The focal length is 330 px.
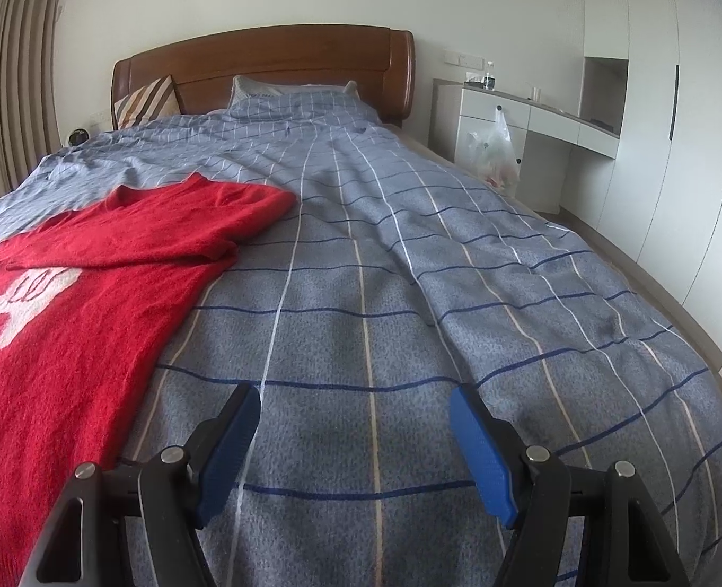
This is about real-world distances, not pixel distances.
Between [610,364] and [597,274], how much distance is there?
0.113 meters

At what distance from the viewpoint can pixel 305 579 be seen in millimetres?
72

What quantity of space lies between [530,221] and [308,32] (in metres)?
1.726

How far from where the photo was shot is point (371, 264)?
0.770 feet

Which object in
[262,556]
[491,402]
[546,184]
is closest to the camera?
[262,556]

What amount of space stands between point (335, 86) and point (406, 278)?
1.614m

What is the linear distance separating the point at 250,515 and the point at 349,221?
0.268 metres

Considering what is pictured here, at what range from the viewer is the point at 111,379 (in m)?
0.117

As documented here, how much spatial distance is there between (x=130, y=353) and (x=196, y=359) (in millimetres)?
36

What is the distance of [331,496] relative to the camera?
98 millimetres

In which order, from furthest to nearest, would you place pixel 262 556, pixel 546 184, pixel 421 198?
pixel 546 184, pixel 421 198, pixel 262 556

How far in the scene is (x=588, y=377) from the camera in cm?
13.2

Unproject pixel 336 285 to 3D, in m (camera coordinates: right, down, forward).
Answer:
(-0.015, -0.005, 0.204)

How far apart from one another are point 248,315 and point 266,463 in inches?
3.56

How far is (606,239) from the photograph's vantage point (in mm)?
1676

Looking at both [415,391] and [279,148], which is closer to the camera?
[415,391]

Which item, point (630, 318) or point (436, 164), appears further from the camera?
point (436, 164)

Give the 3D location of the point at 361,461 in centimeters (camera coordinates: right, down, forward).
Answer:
(0.0, 6.3, 11.1)

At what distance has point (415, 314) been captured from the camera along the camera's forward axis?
0.186 meters

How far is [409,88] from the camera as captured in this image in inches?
60.03

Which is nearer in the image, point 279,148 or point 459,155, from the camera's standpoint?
point 279,148

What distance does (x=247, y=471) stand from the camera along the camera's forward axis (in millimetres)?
103

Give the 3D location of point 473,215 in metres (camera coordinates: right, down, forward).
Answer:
(0.110, -0.077, 0.302)
